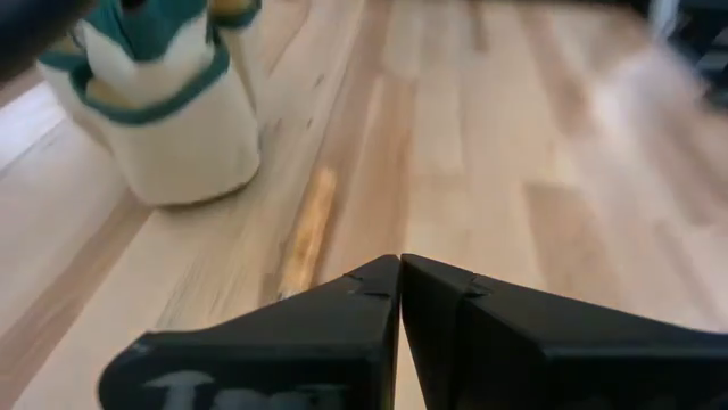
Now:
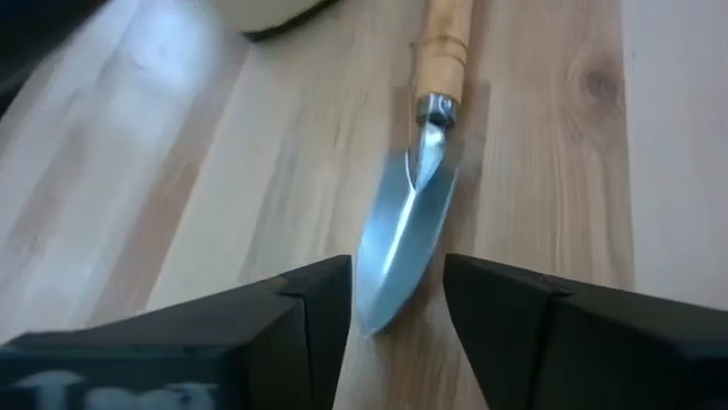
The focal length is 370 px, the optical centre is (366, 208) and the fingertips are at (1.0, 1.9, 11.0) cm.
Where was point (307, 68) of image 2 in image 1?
[201, 242]
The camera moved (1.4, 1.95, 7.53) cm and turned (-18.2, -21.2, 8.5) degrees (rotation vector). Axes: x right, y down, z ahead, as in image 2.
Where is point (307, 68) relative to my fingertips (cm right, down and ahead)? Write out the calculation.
Same point in image 1: (201, 242)
Lens distortion: small
Without the rotation = (201, 242) rotated by (18.2, 21.2, -8.5) degrees = (345, 137)
Disparity in y = 137 − 68 = 69 px
Pixels from centre = 137 − 208 = -71 px
Depth = (focal length × move down − pixels from centre × move ahead) ÷ disparity = (370 × 1.95 − (-71) × 7.53) ÷ 69 = (721.5 − (-534.63)) ÷ 69 = 1256.13 ÷ 69 = 18.2 cm
Right of the camera = (x − centre x) × depth ÷ focal length = (307 − 366) × 18.2 ÷ 370 = -2.9 cm
Down from the camera = (y − centre y) × depth ÷ focal length = (68 − 208) × 18.2 ÷ 370 = -6.9 cm
From the fingertips = (right, down, depth) − fingertips = (-2.9, -6.9, 18.2) − (1.0, 1.9, 11.0) = (-3.9, -8.8, 7.2) cm
Would closing now pinch that exact spot? no
